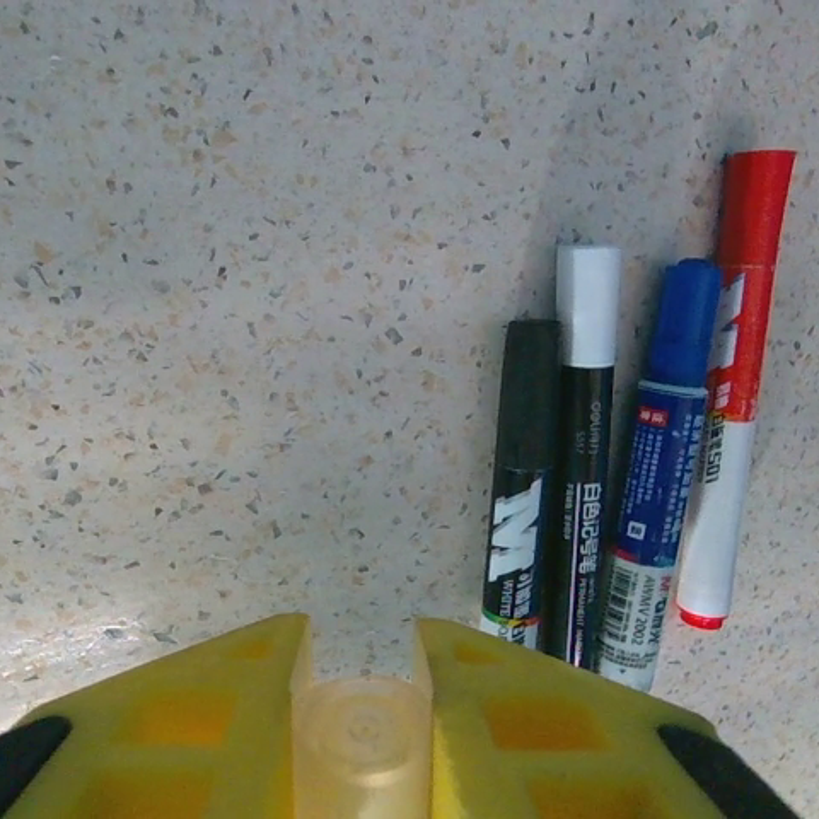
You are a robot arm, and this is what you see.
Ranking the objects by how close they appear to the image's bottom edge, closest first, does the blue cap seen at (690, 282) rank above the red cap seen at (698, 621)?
no
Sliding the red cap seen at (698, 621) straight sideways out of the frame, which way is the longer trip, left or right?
left
